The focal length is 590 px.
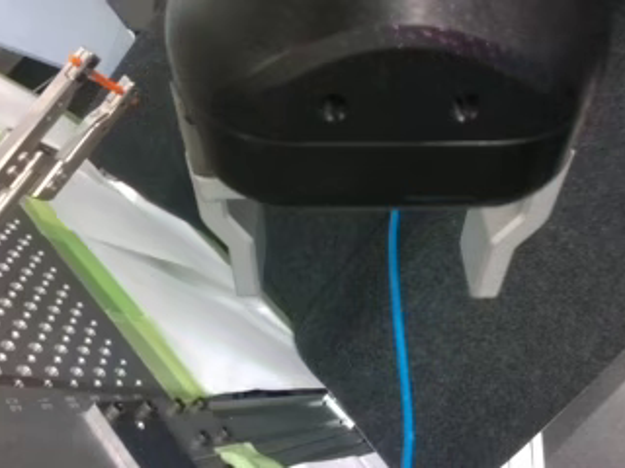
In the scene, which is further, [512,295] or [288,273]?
[288,273]

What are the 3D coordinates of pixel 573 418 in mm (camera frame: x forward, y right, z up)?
(813, 361, -256)

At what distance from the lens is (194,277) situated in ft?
2.391

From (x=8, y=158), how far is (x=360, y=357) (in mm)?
568

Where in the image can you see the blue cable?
(403, 342)

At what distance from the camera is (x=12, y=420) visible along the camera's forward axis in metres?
0.291

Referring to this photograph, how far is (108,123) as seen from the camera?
0.837 feet

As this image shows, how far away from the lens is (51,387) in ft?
1.100

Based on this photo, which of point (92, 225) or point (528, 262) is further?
point (528, 262)

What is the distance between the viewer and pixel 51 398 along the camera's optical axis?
1.069 feet

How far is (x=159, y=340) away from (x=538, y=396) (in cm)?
41.8

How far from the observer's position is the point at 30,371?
1.092 feet

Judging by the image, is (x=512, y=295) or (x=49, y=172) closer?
(x=49, y=172)

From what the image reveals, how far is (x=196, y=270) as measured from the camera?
744 millimetres

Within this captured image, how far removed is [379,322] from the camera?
74.3 cm

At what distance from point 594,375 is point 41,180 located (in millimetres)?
594

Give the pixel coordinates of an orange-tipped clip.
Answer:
[98,82]

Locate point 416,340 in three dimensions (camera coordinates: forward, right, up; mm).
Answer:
(717, 127, -130)

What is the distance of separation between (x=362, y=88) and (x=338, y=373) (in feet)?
2.273
